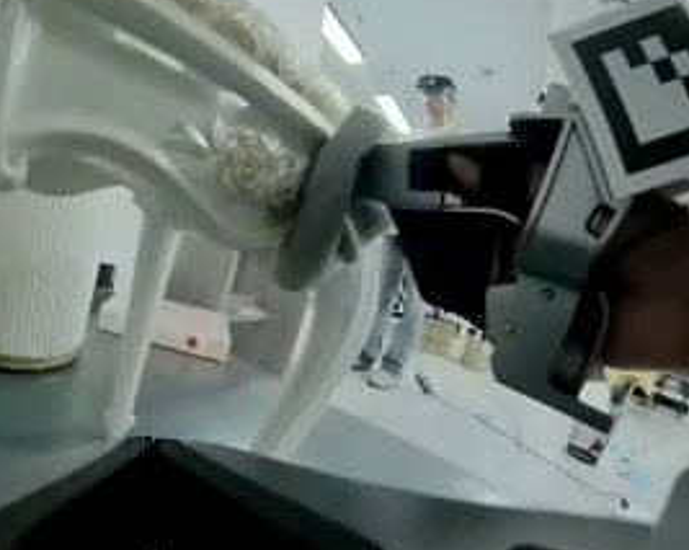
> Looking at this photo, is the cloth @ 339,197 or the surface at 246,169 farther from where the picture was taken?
cloth @ 339,197
